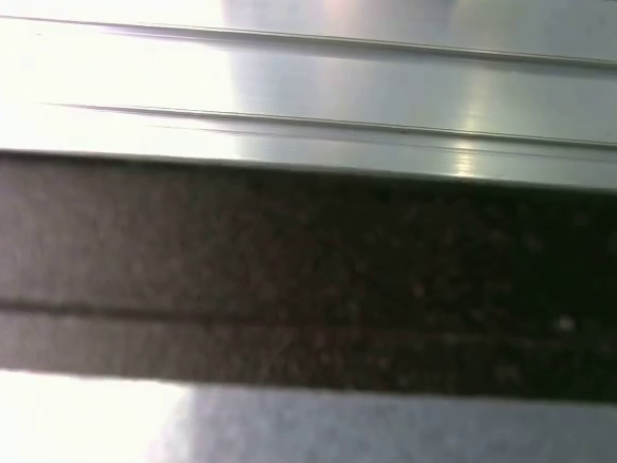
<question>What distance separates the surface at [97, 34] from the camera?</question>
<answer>20.2 cm</answer>
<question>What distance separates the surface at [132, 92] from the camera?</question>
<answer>20.3 cm</answer>
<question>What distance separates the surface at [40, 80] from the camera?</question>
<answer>20.3 cm</answer>
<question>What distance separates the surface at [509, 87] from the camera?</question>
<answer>20.5 cm</answer>
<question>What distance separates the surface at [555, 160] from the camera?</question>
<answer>20.7 cm</answer>
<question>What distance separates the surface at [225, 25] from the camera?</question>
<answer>20.2 cm</answer>
